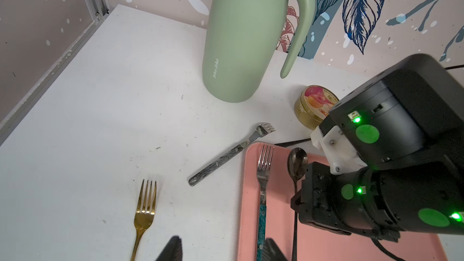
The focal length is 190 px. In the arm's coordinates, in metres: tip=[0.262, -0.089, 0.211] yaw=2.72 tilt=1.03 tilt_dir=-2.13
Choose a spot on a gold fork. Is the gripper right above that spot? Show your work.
Gold fork: pixel (145, 210)
Where the gripper would land: (194, 253)
Offset right in the picture ≈ -0.076 m
Offset up in the picture ≈ 0.052 m
Picture right, in the arm's axes = (cos(yaw), sin(yaw)) = (cos(2.72), sin(2.72)) = (-0.912, 0.409)
Picture up, in the arm's axes = (-sin(yaw), cos(yaw)) = (-0.409, -0.912)
Move = offset right × picture right + offset up × picture up = -0.076 × (-0.912, 0.409) + 0.052 × (-0.409, -0.912) = (0.048, -0.079) m
Goal = tip + move = (0.262, -0.089) + (0.048, -0.079) = (0.310, -0.168) m
Length of the move = √(0.048² + (-0.079)²) = 0.092 m
Lined up (within 0.02 m)? 0.092 ≥ 0.02, so no
